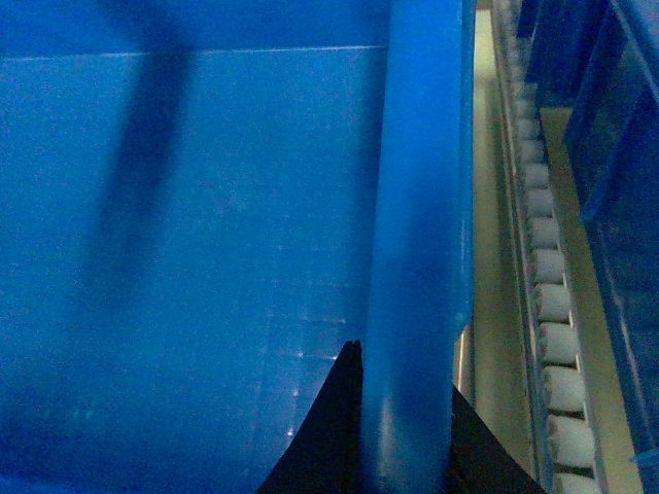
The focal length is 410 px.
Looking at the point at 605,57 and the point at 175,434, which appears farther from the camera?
the point at 605,57

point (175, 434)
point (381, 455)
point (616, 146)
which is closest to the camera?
point (381, 455)

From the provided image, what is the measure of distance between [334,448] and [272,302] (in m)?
0.188

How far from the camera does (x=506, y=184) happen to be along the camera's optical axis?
420 mm

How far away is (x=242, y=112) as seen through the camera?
0.300 m

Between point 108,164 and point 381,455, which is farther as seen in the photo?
point 108,164

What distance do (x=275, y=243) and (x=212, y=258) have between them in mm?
43

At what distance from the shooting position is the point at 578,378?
0.297 m

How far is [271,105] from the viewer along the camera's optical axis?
298mm

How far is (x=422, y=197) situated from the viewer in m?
0.078

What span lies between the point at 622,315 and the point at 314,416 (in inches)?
12.60

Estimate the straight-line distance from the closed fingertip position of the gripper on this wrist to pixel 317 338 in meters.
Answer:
0.138

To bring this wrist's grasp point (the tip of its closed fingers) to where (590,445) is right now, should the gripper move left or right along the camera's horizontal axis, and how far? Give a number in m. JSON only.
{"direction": "right", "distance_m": 0.159}

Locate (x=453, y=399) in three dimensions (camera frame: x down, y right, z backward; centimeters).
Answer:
(2.8, 2.2, -7.8)

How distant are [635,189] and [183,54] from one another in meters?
0.348

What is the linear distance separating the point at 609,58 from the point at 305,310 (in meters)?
0.294

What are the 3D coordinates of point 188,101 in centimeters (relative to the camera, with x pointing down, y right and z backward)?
(-11.7, -11.2, -31.1)

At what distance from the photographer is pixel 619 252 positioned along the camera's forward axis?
1.011 feet

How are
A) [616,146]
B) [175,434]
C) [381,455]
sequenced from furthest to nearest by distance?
[616,146]
[175,434]
[381,455]

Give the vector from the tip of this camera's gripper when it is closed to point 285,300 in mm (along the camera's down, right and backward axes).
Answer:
(4, -39, -148)

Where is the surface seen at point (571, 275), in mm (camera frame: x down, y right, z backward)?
(17, 200, -347)

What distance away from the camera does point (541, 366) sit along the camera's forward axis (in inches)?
11.83

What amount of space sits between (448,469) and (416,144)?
2.34 inches

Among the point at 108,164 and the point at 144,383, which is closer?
the point at 144,383

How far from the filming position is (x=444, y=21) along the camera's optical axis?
0.282ft

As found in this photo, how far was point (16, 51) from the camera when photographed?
344 mm

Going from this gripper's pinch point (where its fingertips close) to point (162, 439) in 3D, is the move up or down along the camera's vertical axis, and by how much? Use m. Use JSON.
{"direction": "down", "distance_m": 0.081}
